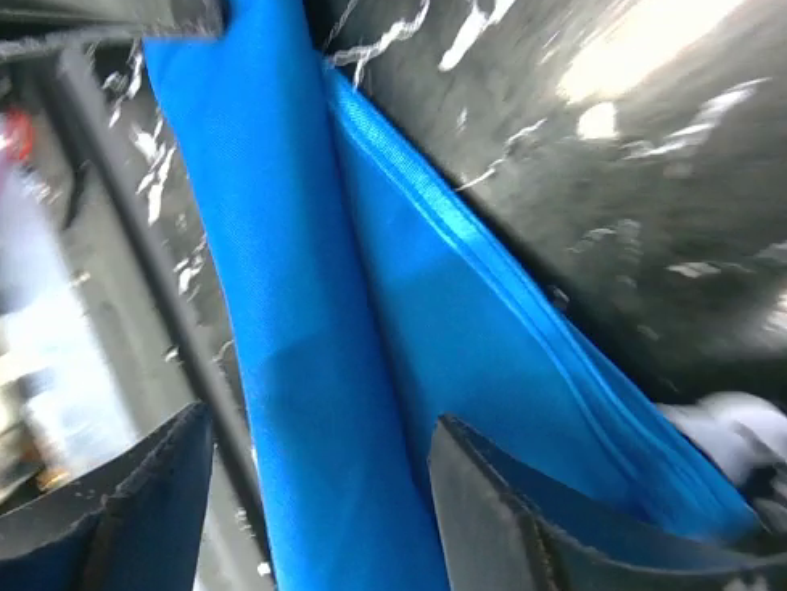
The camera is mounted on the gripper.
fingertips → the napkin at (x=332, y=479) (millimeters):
18
